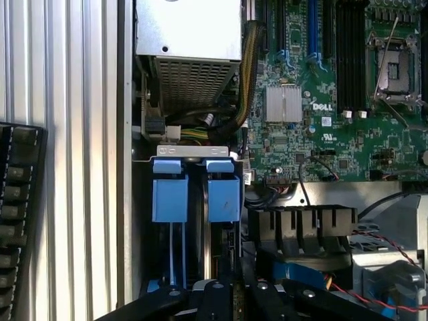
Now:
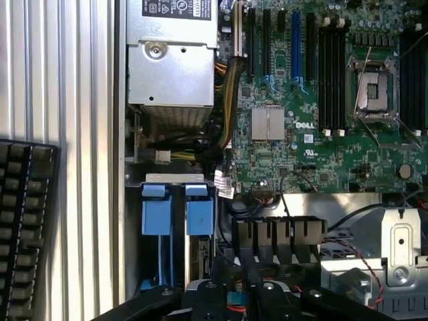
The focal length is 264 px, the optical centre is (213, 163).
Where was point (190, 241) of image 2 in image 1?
[211, 230]
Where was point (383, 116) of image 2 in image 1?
[405, 98]
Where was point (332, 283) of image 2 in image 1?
[365, 279]
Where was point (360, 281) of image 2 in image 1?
[411, 276]
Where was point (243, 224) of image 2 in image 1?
[263, 213]
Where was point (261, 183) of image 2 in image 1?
[277, 170]
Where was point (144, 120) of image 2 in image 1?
[152, 85]
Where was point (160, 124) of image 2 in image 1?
[166, 100]
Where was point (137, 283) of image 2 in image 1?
[141, 284]
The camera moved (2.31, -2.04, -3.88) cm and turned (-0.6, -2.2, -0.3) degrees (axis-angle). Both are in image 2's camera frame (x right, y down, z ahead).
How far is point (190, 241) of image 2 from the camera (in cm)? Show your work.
Same point in image 1: (211, 230)
Lens distortion: small
Without the rotation = (211, 230) rotated by (0.6, 2.2, 0.3) degrees = (221, 227)
Shift in x = 221 - 190 = 31 px
Pixels from centre = 221 - 213 = 8 px
Depth = (focal length * move right - pixels from centre * move ahead) / shift = (264 * 2.31 - 8 * (-3.88)) / 31 = (609.84 - (-31.04)) / 31 = 640.88 / 31 = 20.7 cm
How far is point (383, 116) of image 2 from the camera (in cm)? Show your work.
Same point in image 1: (405, 98)
Lens distortion: small
Without the rotation = (405, 98) rotated by (0.6, 2.2, 0.3) degrees = (422, 94)
Shift in x = 422 - 383 = 39 px
Pixels from centre = 422 - 213 = 209 px
Depth = (focal length * move right - pixels from centre * move ahead) / shift = (264 * 2.31 - 209 * (-3.88)) / 39 = (609.84 - (-810.92)) / 39 = 1420.76 / 39 = 36.4 cm
